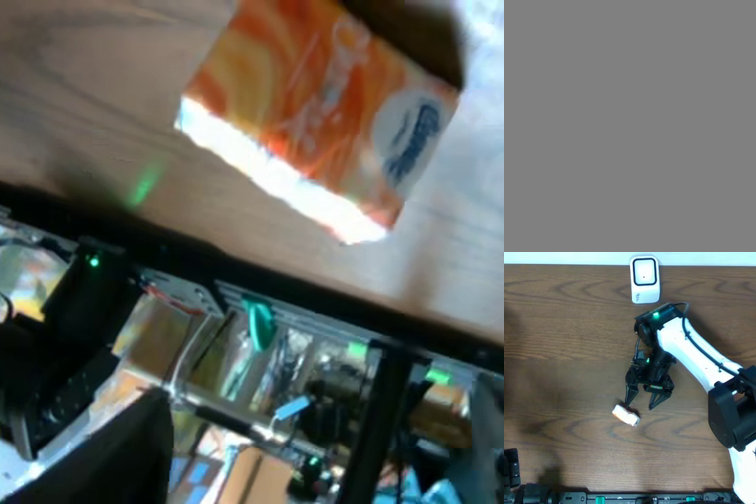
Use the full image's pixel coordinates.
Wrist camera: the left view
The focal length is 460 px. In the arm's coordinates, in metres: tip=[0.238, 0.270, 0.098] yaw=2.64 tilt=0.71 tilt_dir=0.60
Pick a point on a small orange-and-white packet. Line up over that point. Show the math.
Small orange-and-white packet: pixel (315, 118)
Going straight down, the gripper lands at: (388, 213)
Gap right in the picture ≈ -0.024 m
Gap up in the picture ≈ 0.015 m
Picture right, in the arm's axes = (cos(yaw), sin(yaw)) = (cos(2.64), sin(2.64)) = (-0.877, 0.481)
Picture up, in the arm's axes = (-sin(yaw), cos(yaw)) = (-0.481, -0.877)
Move = gap right × picture right + gap up × picture up = -0.024 × (-0.877, 0.481) + 0.015 × (-0.481, -0.877) = (0.014, -0.025) m
New position = tip + move = (0.238, 0.270) + (0.014, -0.025) = (0.252, 0.245) m
Distance to move = √(0.014² + (-0.025)²) = 0.029 m
Lined up to begin with (within 0.02 m)? 0.029 ≥ 0.02, so no
